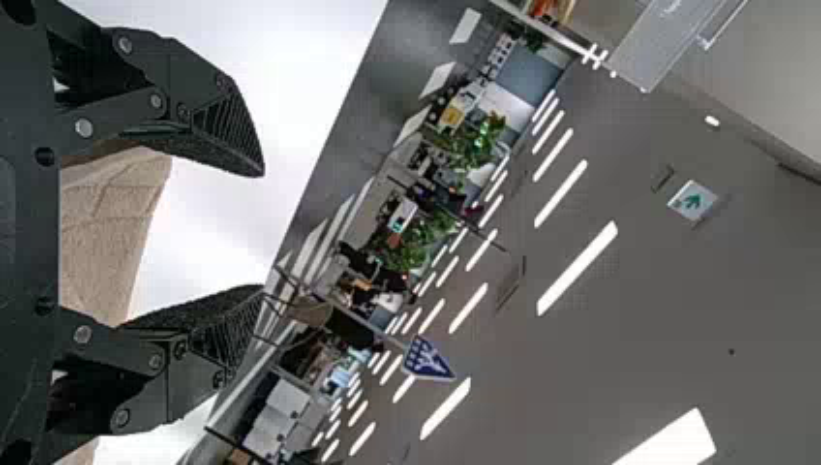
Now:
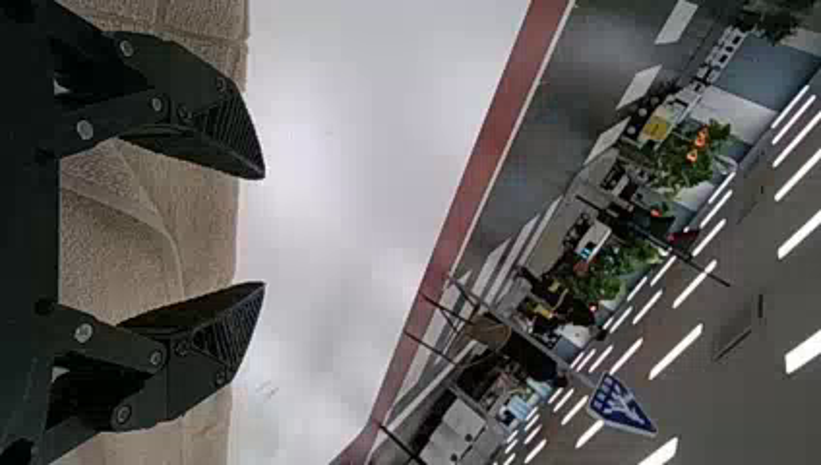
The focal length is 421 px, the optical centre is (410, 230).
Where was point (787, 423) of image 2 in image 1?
[537, 352]
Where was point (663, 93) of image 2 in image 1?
[457, 86]
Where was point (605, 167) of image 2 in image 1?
[410, 149]
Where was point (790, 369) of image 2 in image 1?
[541, 311]
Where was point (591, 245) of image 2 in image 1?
[401, 219]
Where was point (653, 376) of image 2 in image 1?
[452, 331]
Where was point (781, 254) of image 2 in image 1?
[537, 224]
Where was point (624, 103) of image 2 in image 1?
[426, 93]
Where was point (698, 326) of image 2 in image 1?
[483, 285]
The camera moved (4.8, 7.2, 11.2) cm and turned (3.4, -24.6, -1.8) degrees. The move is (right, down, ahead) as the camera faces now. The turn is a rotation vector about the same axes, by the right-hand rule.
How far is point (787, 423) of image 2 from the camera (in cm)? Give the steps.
Same point in image 1: (537, 352)
Lens distortion: small
With the camera's turn undone = (537, 352) rotated by (-3.4, 24.6, 1.8) degrees = (781, 427)
Disparity in x = 781 - 787 = -6 px, too small to triangulate
Depth by eye ≈ 308.9 cm
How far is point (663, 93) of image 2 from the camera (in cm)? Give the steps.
Same point in image 1: (457, 86)
Lens distortion: small
With the camera's turn undone = (457, 86) rotated by (-3.4, 24.6, 1.8) degrees = (665, 98)
Disparity in y = 98 - 93 = 5 px, too small to triangulate
Depth by eye ≈ 883.2 cm
